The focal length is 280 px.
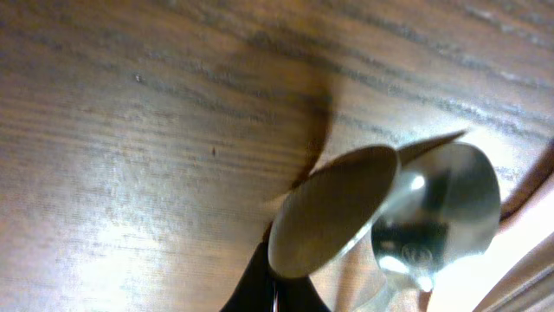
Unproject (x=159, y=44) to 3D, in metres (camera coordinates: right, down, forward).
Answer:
(-0.023, -0.022, 0.055)

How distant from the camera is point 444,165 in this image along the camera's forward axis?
0.220ft

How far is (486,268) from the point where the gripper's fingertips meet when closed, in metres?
0.075

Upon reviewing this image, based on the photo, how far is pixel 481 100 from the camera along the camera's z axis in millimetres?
62

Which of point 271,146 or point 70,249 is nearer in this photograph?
point 271,146

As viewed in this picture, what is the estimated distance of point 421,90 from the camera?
0.061 m

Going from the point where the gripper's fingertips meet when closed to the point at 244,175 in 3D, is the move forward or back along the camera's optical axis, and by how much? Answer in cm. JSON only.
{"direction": "back", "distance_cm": 2.0}

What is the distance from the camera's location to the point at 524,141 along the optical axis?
0.227 ft

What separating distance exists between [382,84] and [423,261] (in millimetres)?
45

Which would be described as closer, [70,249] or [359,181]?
[359,181]

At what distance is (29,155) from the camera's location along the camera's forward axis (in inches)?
2.81

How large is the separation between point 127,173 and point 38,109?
0.024 metres

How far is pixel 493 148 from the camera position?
71mm

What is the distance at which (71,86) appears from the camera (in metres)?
0.060

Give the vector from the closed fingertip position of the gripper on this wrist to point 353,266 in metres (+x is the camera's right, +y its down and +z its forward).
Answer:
(0.028, 0.006, 0.006)

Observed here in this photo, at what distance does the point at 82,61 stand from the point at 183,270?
0.079 meters

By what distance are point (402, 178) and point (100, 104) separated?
0.236 feet

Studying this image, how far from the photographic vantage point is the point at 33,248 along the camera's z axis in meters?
0.096

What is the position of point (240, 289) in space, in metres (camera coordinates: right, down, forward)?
(-0.008, 0.030, 0.063)

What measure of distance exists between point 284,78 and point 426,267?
5.8cm

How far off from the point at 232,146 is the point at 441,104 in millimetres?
49

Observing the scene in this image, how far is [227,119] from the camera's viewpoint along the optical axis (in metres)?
0.065

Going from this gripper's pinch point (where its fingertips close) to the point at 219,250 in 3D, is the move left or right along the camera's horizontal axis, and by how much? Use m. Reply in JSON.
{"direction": "left", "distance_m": 0.019}

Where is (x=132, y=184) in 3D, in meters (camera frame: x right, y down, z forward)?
(-0.040, 0.008, 0.078)
